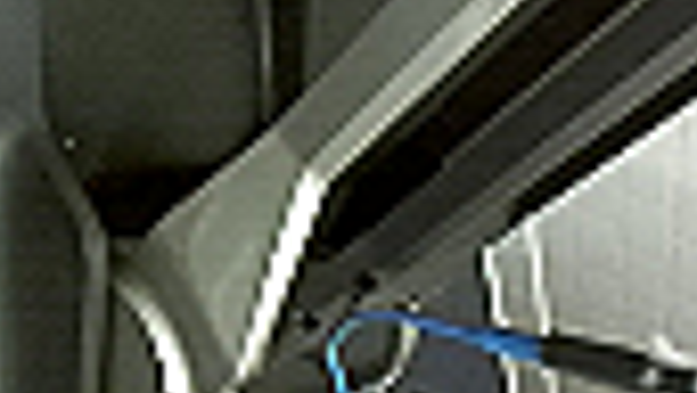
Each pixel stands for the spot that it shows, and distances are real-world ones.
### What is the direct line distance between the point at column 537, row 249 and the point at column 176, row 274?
130.3 cm

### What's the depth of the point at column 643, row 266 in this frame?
138.1 cm

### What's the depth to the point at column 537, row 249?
153.3 cm

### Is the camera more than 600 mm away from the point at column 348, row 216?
No

